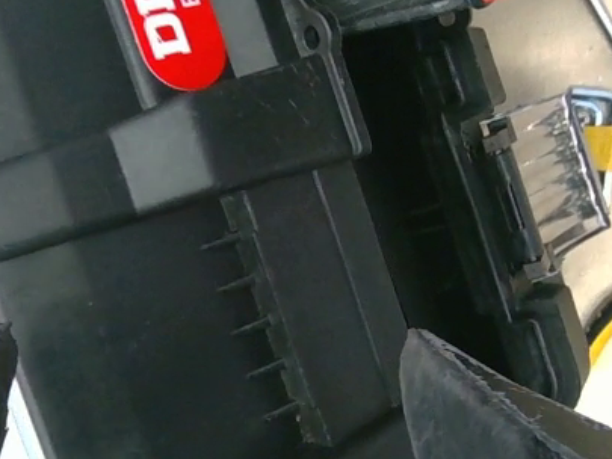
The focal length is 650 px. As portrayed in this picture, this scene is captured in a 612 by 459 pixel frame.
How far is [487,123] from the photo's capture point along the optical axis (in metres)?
0.234

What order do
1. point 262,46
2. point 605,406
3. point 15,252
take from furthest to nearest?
point 605,406, point 262,46, point 15,252

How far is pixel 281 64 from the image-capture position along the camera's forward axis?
0.561ft

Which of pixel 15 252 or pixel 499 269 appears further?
pixel 499 269

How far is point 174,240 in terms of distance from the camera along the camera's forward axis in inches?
6.44

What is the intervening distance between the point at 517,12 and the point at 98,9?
0.248 meters

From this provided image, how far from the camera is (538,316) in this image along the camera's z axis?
0.233 m

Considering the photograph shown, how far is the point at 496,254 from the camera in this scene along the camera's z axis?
23.3 centimetres

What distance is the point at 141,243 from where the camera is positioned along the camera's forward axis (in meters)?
0.159

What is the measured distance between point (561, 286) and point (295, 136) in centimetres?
13.1

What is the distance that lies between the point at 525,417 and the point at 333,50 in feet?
0.361

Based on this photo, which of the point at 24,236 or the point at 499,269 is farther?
the point at 499,269

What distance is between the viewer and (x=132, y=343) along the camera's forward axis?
0.512 feet

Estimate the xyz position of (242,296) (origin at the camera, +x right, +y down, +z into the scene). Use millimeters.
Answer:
(-17, 18, 171)

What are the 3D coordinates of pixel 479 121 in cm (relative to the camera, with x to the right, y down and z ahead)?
(6.0, -3.7, 23.2)

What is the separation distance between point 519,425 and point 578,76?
28.8cm

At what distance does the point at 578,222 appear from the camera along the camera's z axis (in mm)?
296

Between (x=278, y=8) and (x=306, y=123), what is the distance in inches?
1.32

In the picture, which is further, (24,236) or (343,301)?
(343,301)

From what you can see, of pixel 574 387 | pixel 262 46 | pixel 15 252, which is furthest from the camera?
pixel 574 387

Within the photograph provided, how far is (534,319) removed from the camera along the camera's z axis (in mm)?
232

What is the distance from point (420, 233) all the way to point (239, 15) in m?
0.113

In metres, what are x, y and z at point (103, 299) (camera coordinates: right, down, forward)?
(-0.049, 0.017, 0.154)
